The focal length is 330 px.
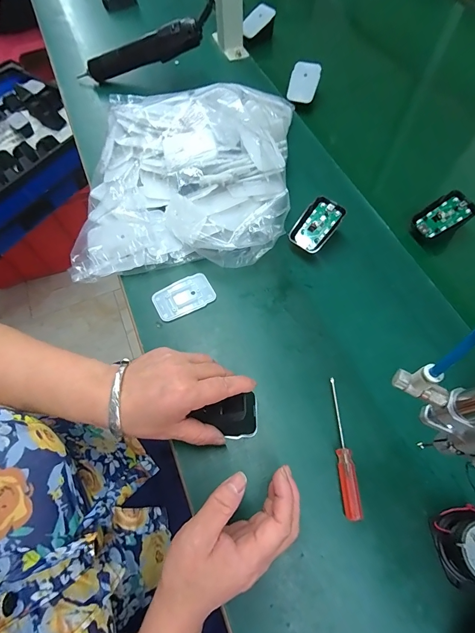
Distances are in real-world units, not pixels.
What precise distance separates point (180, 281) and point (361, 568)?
335mm

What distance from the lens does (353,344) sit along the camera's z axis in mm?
367

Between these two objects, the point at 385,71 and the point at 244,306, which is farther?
the point at 385,71

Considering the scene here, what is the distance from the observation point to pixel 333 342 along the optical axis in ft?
1.217

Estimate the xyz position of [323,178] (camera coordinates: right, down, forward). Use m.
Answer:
(0.133, -0.213, 0.513)

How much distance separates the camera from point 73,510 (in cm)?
24.3

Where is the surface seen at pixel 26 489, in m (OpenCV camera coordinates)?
(-0.139, 0.114, 0.221)

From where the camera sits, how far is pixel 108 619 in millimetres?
230

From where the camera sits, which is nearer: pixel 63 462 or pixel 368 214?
pixel 63 462

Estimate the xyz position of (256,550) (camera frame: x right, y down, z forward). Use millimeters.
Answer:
(14, 165, 236)

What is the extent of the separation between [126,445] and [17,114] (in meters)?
1.047

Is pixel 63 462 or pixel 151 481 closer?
pixel 63 462

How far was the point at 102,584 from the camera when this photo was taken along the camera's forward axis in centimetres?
23.0

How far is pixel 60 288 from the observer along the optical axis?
1.273 metres

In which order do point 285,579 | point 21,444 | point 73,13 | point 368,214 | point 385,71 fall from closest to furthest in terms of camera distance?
point 21,444 → point 285,579 → point 368,214 → point 73,13 → point 385,71

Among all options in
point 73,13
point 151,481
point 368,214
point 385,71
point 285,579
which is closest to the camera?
point 285,579

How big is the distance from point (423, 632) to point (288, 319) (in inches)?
11.43

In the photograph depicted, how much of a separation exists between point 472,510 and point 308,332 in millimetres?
216

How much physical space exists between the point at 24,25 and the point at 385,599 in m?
1.759

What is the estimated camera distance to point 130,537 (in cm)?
31.1

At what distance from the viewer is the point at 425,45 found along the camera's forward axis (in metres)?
0.825

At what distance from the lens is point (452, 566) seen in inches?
11.15

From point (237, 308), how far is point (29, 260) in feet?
3.957
